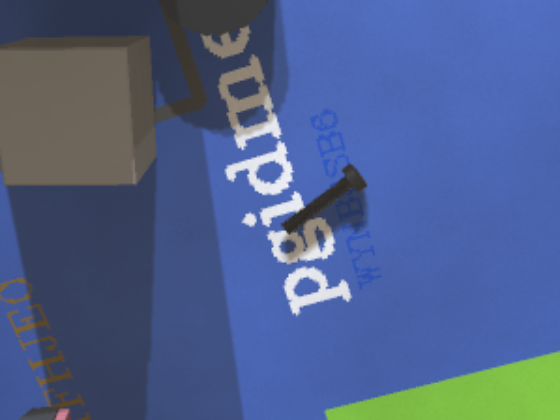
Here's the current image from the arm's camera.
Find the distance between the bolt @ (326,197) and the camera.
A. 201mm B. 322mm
A.
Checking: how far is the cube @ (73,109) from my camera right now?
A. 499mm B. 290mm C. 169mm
C.
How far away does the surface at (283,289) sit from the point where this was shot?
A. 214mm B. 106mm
A.
